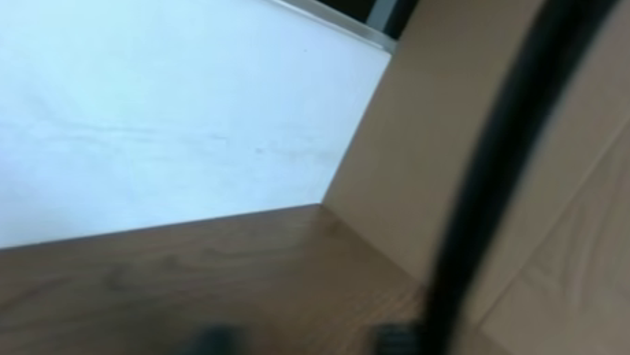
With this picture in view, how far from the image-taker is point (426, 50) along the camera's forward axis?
852mm

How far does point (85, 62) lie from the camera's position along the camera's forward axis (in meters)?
0.45

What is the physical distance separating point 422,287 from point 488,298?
12.3 cm

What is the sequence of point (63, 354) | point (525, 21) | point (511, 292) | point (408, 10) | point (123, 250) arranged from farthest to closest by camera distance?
point (408, 10)
point (511, 292)
point (525, 21)
point (123, 250)
point (63, 354)

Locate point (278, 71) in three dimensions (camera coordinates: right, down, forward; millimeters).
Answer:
(-56, -160, 679)

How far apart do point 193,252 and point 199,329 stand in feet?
0.50

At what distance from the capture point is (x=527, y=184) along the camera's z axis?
2.576ft

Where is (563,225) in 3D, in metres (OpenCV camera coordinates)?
(0.422, 0.082, 0.759)

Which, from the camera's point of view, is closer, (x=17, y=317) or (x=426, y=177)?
(x=17, y=317)

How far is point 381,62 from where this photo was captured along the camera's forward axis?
35.20 inches

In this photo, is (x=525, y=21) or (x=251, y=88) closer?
(x=251, y=88)

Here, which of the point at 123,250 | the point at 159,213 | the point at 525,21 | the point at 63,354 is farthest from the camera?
the point at 525,21

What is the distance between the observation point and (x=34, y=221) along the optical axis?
1.642ft

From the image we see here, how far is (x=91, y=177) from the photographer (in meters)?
0.53

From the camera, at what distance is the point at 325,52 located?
739 millimetres

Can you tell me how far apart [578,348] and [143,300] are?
0.71m

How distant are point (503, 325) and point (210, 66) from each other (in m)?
0.69

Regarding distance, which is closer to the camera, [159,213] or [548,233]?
[159,213]

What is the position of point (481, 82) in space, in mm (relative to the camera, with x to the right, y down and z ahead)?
(297, -169, 803)

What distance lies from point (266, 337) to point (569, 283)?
21.08 inches

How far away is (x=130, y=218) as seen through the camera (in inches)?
24.12

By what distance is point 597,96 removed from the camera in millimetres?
718

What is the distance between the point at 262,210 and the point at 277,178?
0.241 ft
